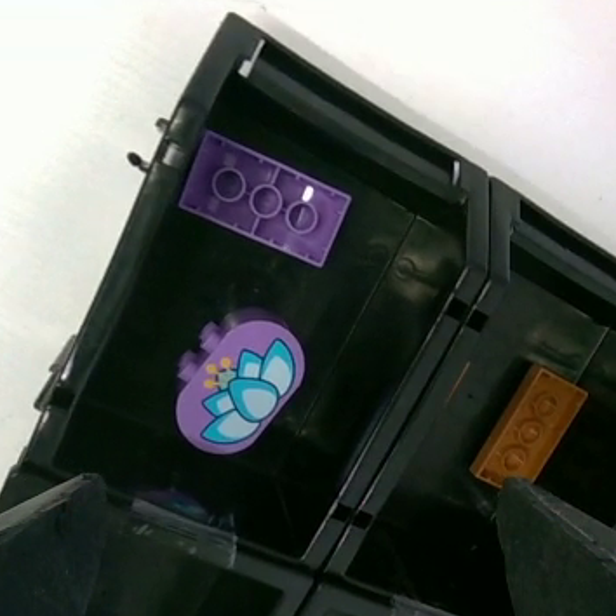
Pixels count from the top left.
the purple plate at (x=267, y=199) approach depth from the fingertips (cm):
16.1
the black containers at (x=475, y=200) left-right relation to gripper:
right
gripper lateral delta to the purple plate (cm; use signs: + is right):
-1.9
Euclidean distance to the orange brick from fingertips (cm):
22.9
axial distance tip to the black containers (cm):
15.2
